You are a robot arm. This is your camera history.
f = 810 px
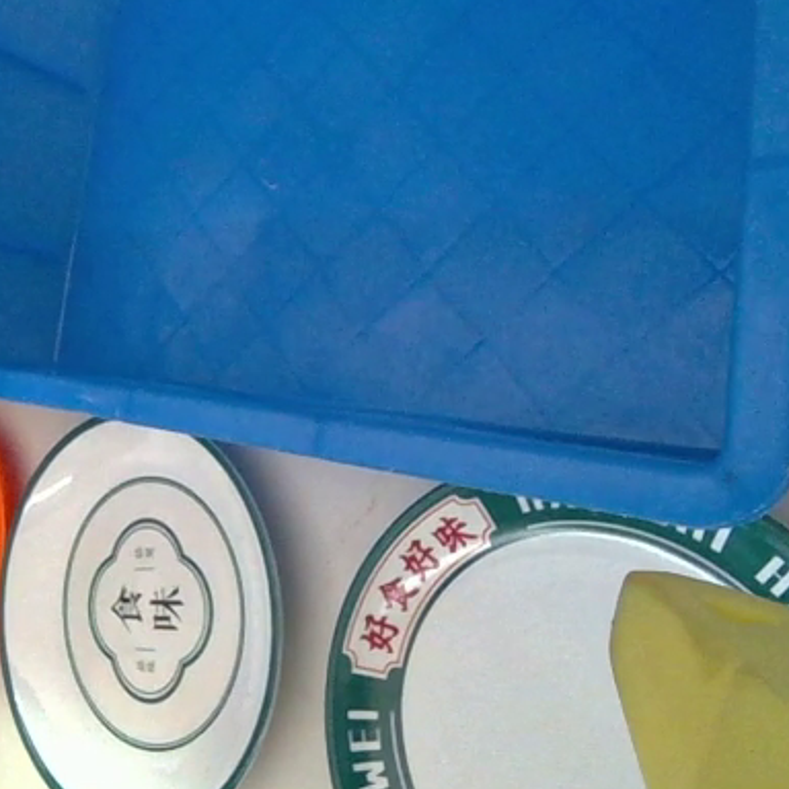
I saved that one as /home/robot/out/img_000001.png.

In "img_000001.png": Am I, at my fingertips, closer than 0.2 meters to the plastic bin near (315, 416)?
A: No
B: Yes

B

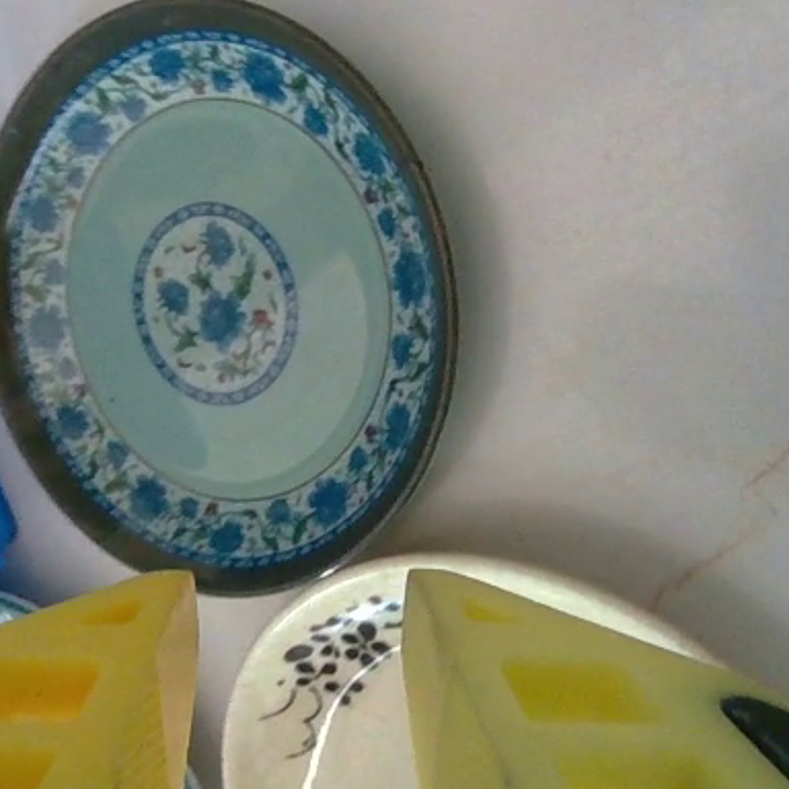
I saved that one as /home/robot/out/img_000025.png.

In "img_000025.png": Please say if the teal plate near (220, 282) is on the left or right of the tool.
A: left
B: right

A

